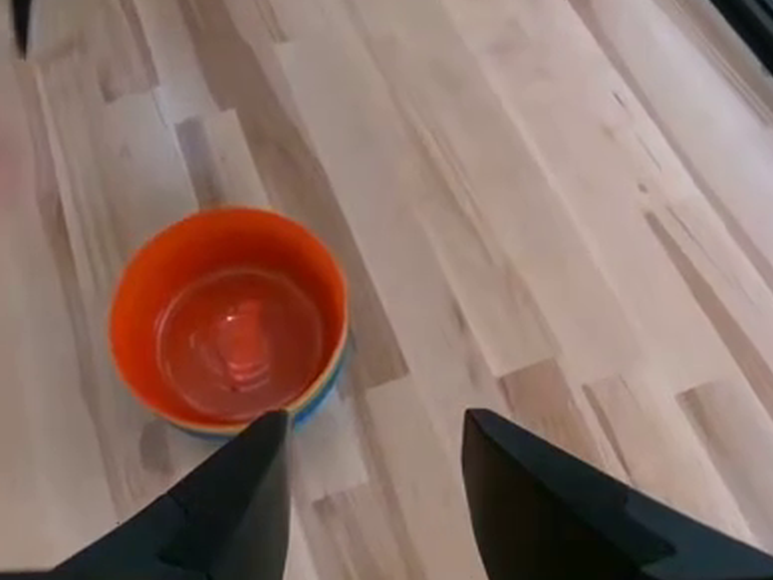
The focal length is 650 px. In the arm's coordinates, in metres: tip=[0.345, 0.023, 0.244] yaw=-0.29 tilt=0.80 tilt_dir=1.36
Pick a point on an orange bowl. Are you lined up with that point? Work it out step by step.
Orange bowl: at (228, 327)
Going straight down, the gripper lands at: (382, 570)
Gap right in the image ≈ -0.082 m
Gap up in the image ≈ 0.126 m
Image right, in the arm's axes = (cos(yaw), sin(yaw)) = (cos(-0.29), sin(-0.29)) = (0.958, -0.286)
Image up, in the arm's axes = (-sin(yaw), cos(yaw)) = (0.286, 0.958)
Move = gap right × image right + gap up × image up = -0.082 × (0.958, -0.286) + 0.126 × (0.286, 0.958) = (-0.043, 0.144) m
Goal = tip + move = (0.345, 0.023) + (-0.043, 0.144) = (0.302, 0.167) m
Distance to move = √((-0.043)² + 0.144²) = 0.150 m
Lined up (within 0.02 m)? 0.150 ≥ 0.02, so no
